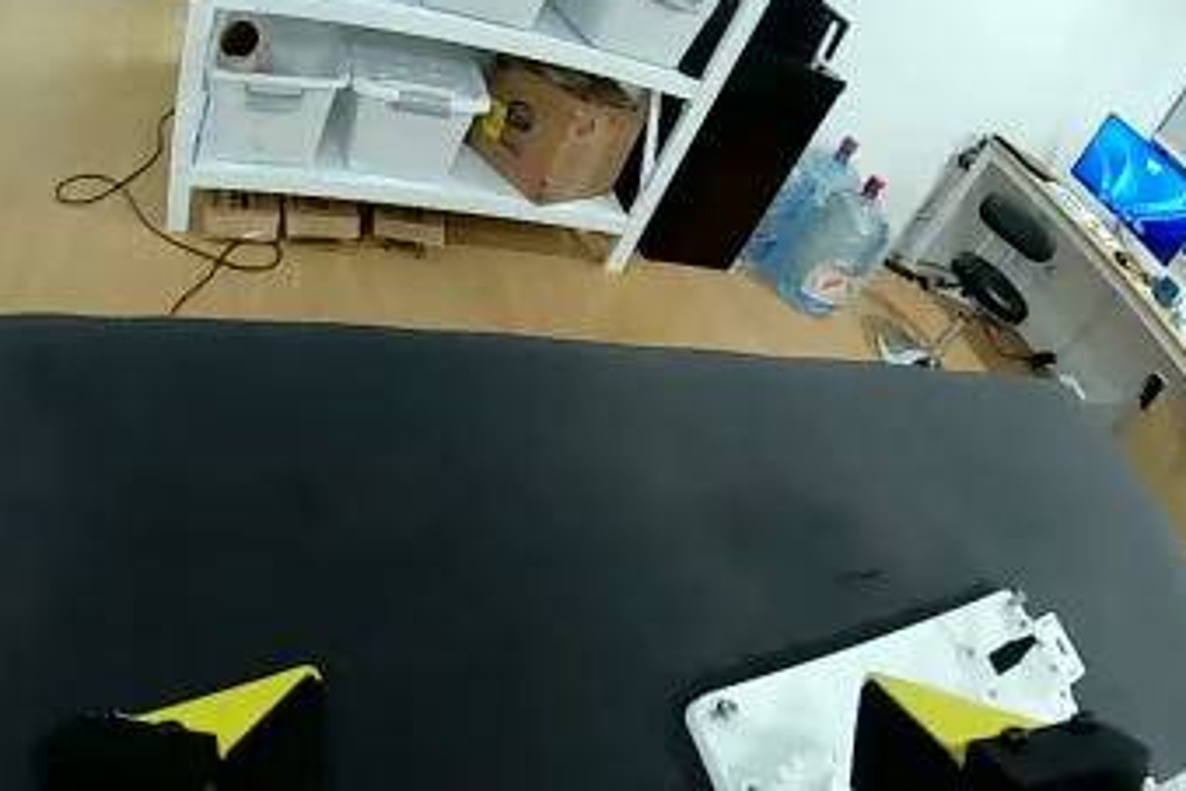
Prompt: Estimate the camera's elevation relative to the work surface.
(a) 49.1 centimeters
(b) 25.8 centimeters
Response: b

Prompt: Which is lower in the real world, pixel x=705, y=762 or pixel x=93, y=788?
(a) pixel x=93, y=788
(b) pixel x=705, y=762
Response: b

